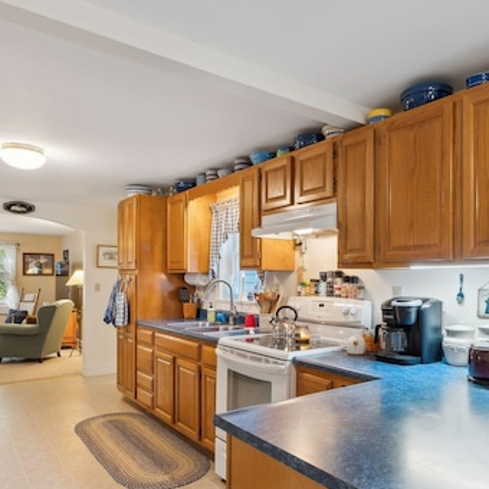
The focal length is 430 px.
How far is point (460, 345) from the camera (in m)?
2.086
